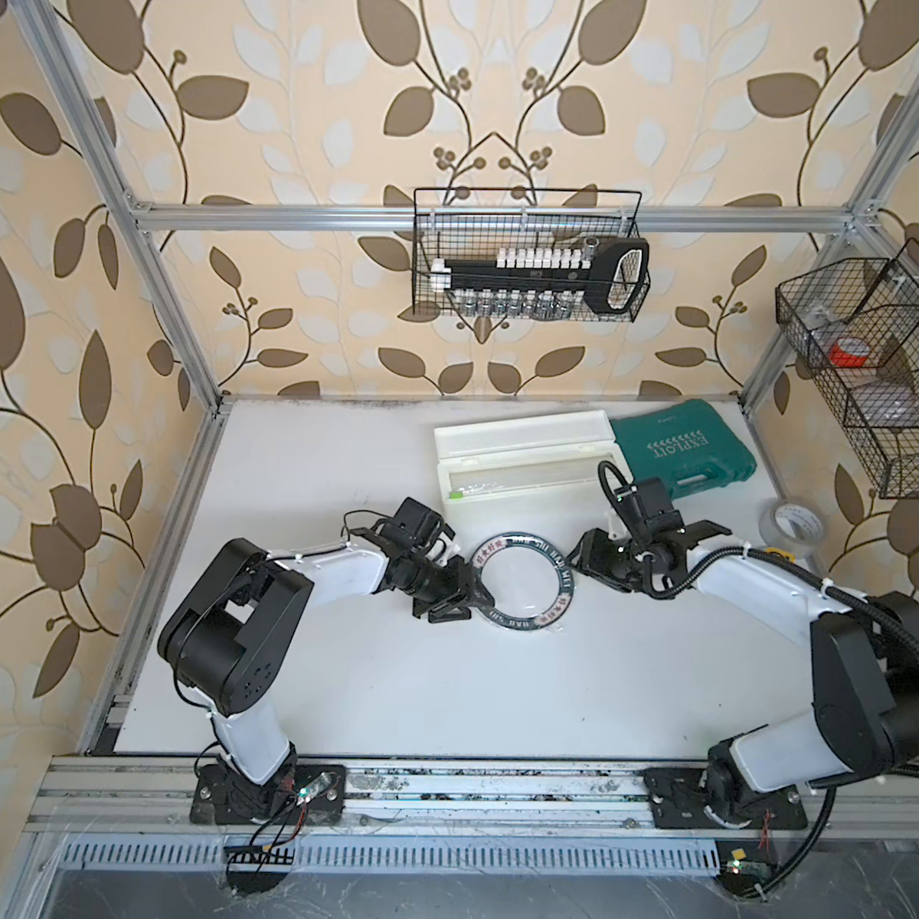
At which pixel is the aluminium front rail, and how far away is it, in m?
(373, 796), 0.763 m
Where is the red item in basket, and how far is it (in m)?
(838, 357), 0.823 m
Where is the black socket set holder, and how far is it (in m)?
(611, 275), 0.855 m
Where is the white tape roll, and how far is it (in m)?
(788, 526), 1.025 m
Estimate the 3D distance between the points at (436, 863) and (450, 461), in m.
0.596
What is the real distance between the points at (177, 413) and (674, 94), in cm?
104.1
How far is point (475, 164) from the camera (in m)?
0.881
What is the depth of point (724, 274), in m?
1.033
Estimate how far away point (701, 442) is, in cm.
108.8
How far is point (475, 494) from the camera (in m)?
0.985
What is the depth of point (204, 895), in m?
0.694
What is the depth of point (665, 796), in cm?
74.7
